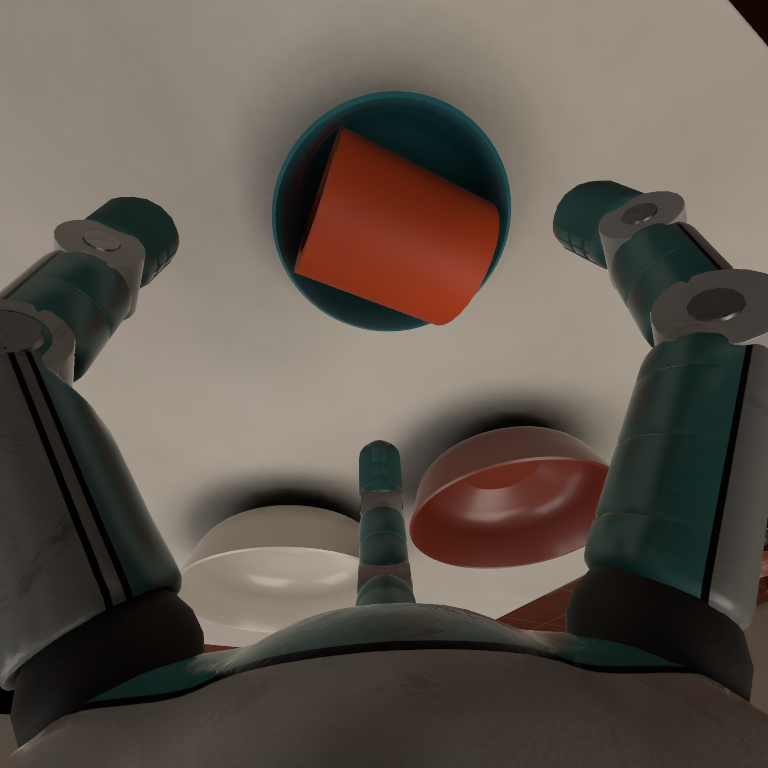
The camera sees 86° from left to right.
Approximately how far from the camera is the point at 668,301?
70mm

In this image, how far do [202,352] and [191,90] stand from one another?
171 mm

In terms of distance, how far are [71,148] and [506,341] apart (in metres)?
0.298

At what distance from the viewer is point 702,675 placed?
40mm

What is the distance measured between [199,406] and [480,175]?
0.285 m

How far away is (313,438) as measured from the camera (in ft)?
1.279

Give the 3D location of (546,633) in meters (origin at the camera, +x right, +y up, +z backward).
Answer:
(0.018, -0.028, -0.046)

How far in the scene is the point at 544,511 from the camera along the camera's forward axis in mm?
450

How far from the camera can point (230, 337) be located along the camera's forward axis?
0.306 m

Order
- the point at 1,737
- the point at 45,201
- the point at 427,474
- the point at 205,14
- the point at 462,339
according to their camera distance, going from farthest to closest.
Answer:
the point at 1,737, the point at 427,474, the point at 462,339, the point at 45,201, the point at 205,14

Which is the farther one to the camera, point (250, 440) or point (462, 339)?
point (250, 440)

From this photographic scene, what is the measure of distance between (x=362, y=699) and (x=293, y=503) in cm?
46.7

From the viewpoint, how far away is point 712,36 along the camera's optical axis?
7.83 inches

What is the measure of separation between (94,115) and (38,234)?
0.087 m

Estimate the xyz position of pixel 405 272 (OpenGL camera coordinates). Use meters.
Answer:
(0.010, 0.050, -0.183)

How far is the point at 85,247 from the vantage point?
0.272 ft

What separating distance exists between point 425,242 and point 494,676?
171mm

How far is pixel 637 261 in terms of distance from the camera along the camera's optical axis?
3.20 inches

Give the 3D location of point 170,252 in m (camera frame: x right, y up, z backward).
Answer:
(-0.056, 0.034, -0.106)

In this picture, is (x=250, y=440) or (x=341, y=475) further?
(x=341, y=475)

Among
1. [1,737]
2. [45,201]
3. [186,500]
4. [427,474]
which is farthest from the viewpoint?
[1,737]

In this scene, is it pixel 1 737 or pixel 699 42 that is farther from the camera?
pixel 1 737

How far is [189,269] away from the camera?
268mm
